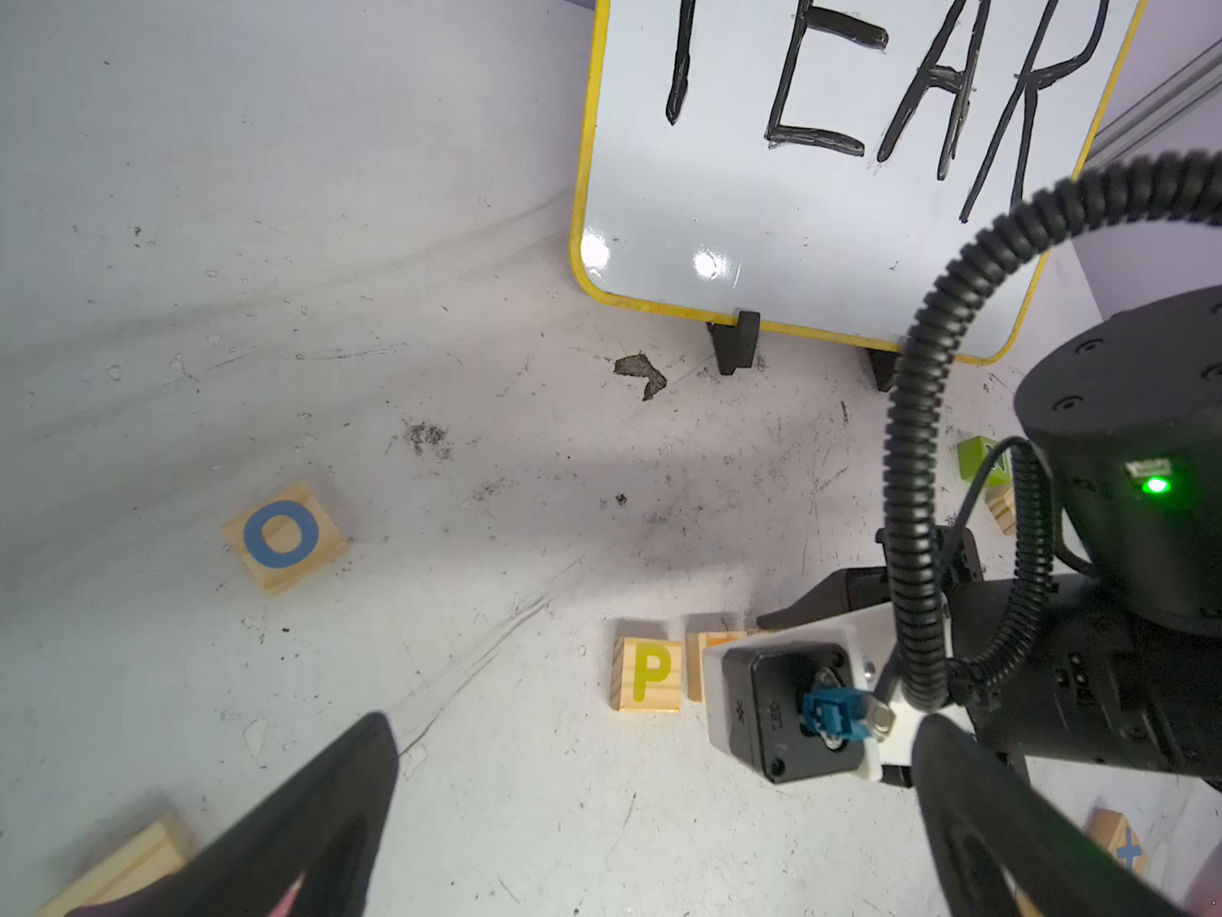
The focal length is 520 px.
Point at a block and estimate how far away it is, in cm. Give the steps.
Pixel: (283, 536)
Endpoints: (261, 503), (308, 574)
Apparent span = √((308 - 261)² + (574 - 503)²) = 85 px
Actual span ≈ 3.1 cm
Distance = focal length × actual span / apparent span = 520 × 3.1 / 85 = 19.0 cm
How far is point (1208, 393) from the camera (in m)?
0.107
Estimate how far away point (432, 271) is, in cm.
26.8
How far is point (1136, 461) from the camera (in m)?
0.115
